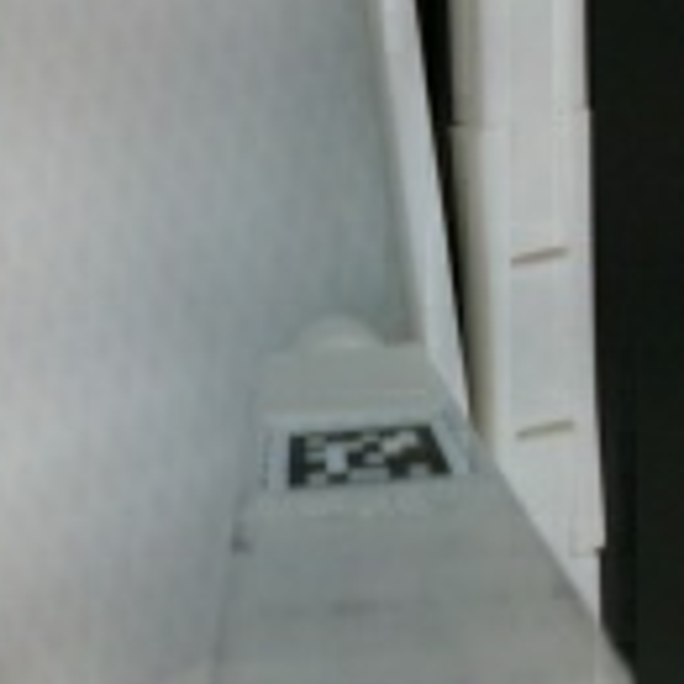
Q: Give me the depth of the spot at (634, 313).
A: 19.3 cm
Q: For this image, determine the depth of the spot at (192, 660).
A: 15.8 cm
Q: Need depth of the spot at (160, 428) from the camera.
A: 18.5 cm
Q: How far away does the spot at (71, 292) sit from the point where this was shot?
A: 18.2 cm
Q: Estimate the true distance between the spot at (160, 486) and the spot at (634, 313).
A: 11.0 cm
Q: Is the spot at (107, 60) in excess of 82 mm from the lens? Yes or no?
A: Yes
